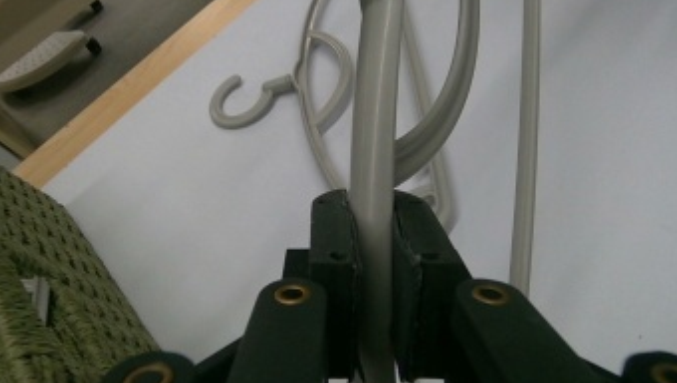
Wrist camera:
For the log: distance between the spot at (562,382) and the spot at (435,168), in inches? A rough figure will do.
Around 9 inches.
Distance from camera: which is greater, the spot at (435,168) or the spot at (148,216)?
The spot at (148,216) is the more distant one.
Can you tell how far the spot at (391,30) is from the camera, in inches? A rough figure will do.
Approximately 4 inches.
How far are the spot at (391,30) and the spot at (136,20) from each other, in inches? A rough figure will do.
They're about 77 inches apart.
